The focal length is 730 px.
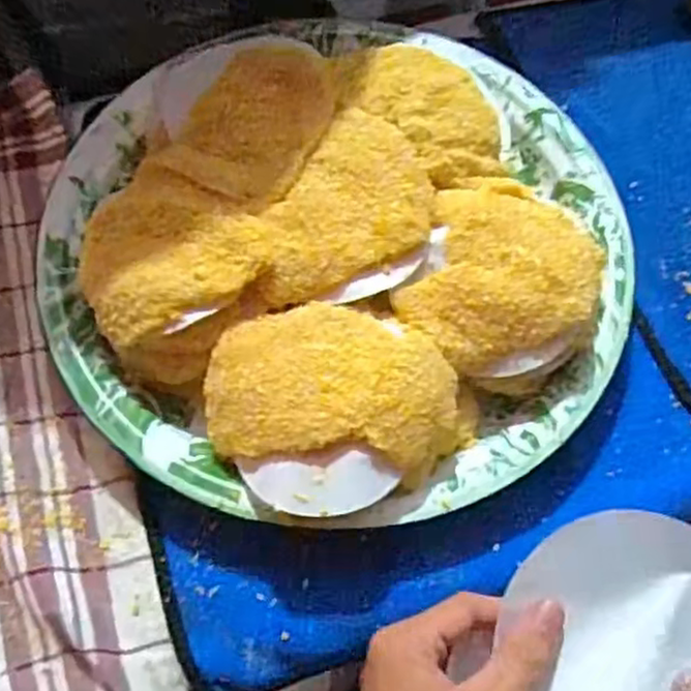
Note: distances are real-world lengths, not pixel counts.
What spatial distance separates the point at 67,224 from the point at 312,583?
0.281m

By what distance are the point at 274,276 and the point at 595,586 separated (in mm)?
238

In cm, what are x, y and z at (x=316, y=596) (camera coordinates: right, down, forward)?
(-1.7, 14.5, 42.2)

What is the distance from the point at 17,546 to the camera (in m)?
0.423

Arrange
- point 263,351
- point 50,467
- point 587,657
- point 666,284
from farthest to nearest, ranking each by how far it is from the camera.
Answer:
point 666,284
point 50,467
point 263,351
point 587,657

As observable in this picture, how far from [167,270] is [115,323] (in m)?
0.044

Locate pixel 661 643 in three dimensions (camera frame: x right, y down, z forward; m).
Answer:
(0.142, 0.134, 0.328)

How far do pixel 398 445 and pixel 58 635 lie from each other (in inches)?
8.54

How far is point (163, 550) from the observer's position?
430mm

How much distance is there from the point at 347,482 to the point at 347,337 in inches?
3.17

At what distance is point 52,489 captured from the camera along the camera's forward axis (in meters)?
0.445

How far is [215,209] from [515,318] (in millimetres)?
189

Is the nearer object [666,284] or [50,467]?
[50,467]

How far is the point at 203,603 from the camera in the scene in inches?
16.43

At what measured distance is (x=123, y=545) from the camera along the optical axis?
0.434 meters

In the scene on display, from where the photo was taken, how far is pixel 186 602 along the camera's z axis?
41.8cm

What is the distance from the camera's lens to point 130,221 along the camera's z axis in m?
0.447

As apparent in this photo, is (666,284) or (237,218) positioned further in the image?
(666,284)

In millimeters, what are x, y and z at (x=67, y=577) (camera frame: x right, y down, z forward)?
(-159, 133, 418)

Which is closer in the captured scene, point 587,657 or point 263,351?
point 587,657

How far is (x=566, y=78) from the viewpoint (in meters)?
0.607

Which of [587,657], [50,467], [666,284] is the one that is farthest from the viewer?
[666,284]

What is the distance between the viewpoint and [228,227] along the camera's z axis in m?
0.431
